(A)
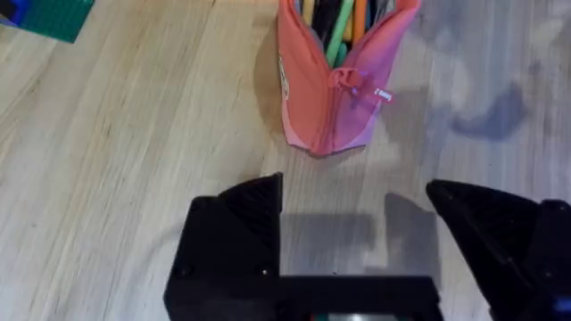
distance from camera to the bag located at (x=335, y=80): 0.218 metres.
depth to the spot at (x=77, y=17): 0.326 metres.
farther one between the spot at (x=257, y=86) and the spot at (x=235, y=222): The spot at (x=257, y=86).
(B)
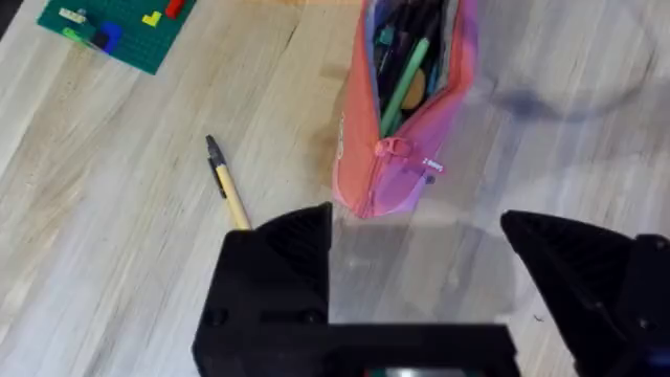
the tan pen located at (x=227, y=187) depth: 0.367 metres.
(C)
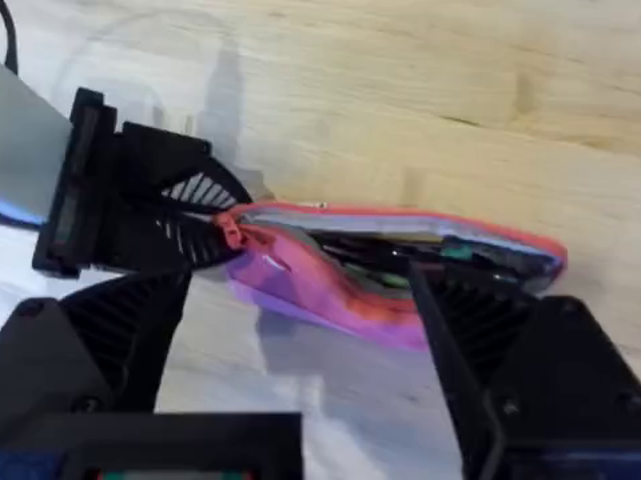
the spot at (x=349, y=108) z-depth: 0.389 metres.
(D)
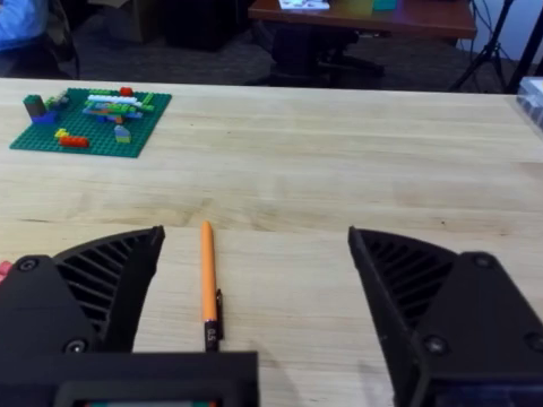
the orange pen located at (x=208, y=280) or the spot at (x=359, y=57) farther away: The spot at (x=359, y=57).
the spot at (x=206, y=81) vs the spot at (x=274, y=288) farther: The spot at (x=206, y=81).
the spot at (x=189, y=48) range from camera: 3.051 metres.
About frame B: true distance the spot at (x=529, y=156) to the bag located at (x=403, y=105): 0.128 metres.
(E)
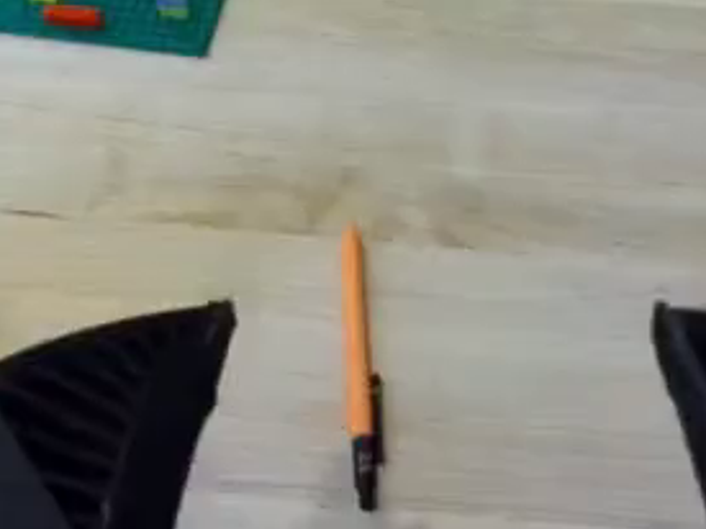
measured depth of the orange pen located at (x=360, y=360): 0.455 metres.
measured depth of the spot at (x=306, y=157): 0.522 metres.
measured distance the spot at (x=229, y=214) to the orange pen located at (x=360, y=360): 0.114 metres.
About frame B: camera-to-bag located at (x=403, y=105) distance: 0.340 metres.
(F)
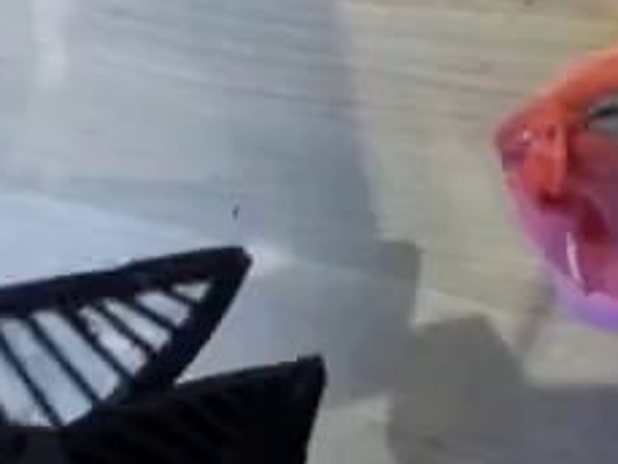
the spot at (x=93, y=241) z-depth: 0.360 metres.
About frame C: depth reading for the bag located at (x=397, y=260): 0.327 metres.
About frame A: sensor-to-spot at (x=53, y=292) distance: 0.267 metres.
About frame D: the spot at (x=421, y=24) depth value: 1.237 metres.
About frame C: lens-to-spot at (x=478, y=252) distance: 0.327 metres.
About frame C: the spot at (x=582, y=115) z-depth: 0.365 metres.
